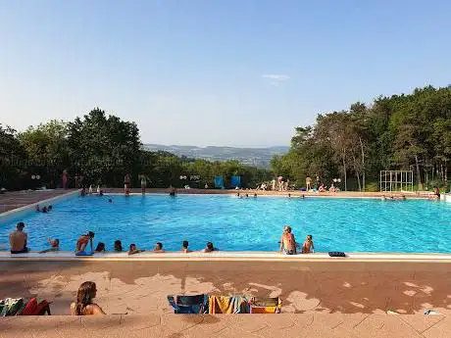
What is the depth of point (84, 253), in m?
9.277
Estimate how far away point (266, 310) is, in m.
5.258
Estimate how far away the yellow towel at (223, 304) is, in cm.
534.8
